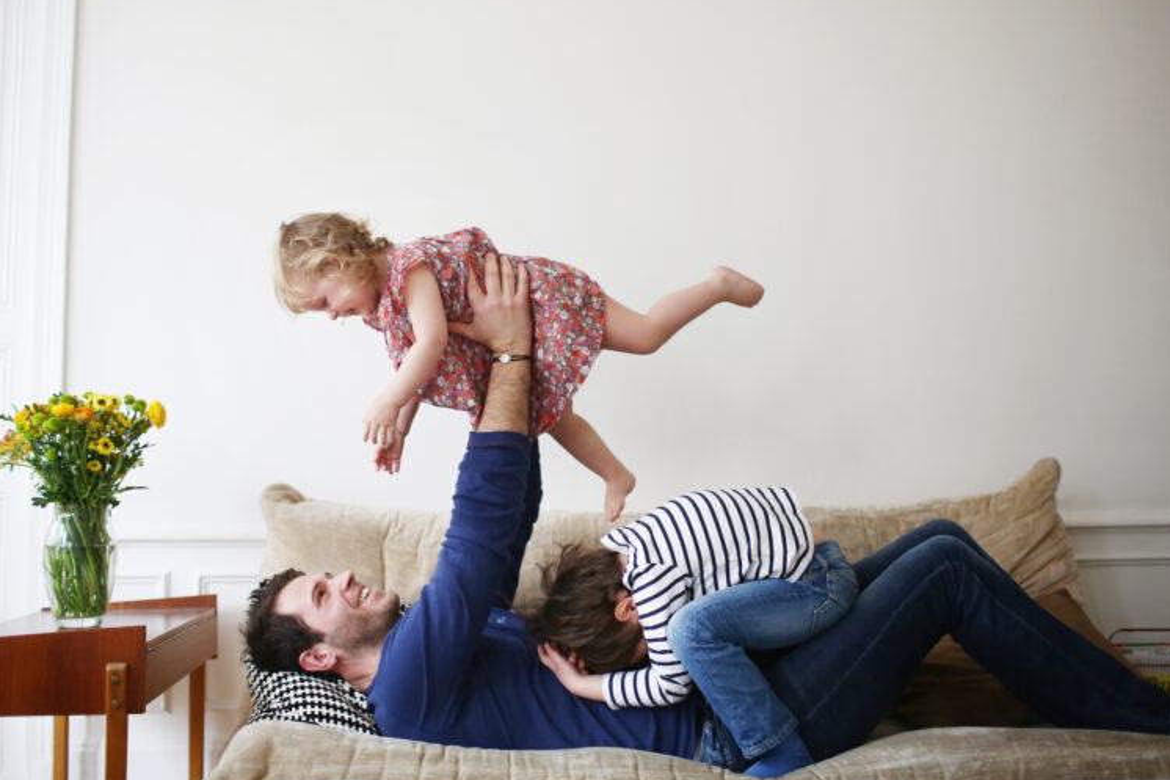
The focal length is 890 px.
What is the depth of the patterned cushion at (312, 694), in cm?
152.9
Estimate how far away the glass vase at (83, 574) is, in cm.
176.4
